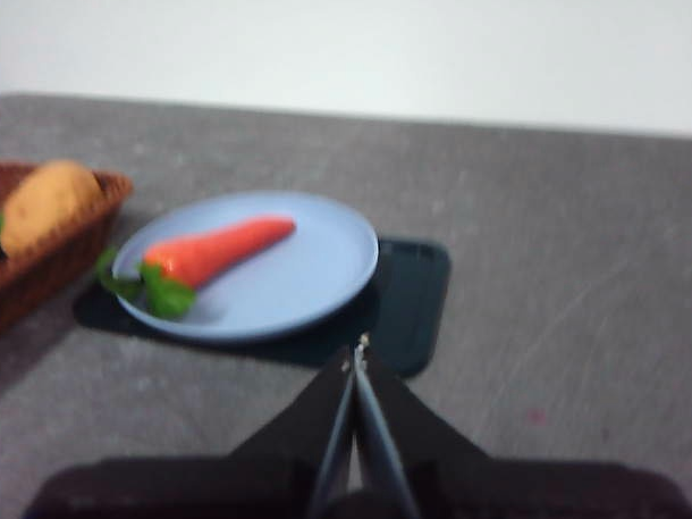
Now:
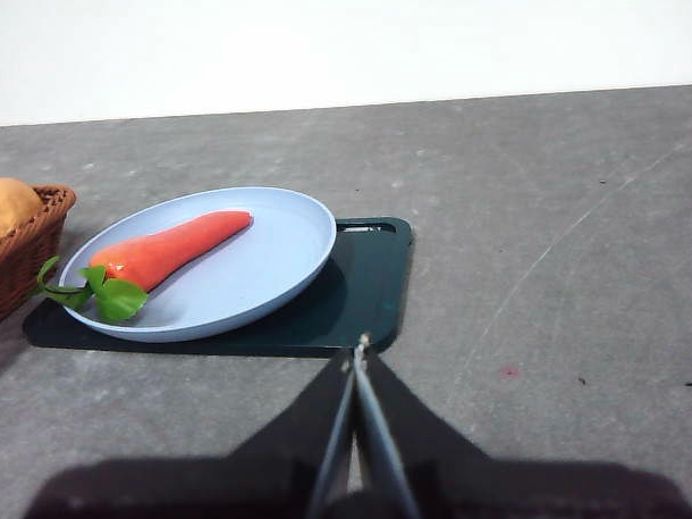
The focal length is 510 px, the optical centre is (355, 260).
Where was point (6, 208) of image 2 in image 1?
[68, 193]
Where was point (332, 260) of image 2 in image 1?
[372, 281]
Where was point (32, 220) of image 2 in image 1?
[91, 207]
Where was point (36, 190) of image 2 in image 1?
[96, 176]
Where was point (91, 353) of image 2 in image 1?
[136, 342]
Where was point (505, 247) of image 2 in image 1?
[540, 286]
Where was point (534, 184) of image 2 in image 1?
[574, 224]
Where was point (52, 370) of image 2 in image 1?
[99, 354]
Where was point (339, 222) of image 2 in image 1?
[380, 239]
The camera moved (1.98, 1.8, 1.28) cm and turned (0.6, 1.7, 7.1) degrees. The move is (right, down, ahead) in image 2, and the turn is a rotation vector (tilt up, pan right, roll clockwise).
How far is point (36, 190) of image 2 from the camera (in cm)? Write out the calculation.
In image 1: (96, 176)
Lens distortion: small
Corrected for the turn = (96, 176) rotated by (-0.6, -1.7, -7.1) degrees = (69, 214)
Parallax in x = 69 - 36 = 33 px
Pixels from centre = 69 - 355 = -286 px
Depth = (focal length * move right - pixels from centre * move ahead) / parallax = (510 * 1.98 - (-286) * 1.28) / 33 = (1009.8 - (-366.08)) / 33 = 1375.88 / 33 = 41.7 cm
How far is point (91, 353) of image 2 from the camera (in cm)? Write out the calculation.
In image 1: (136, 342)
Lens distortion: small
Corrected for the turn = (136, 342) rotated by (-0.6, -1.7, -7.1) degrees = (130, 376)
Parallax in x = 130 - 91 = 39 px
Pixels from centre = 130 - 355 = -225 px
Depth = (focal length * move right - pixels from centre * move ahead) / parallax = (510 * 1.98 - (-225) * 1.28) / 39 = (1009.8 - (-288)) / 39 = 1297.8 / 39 = 33.3 cm
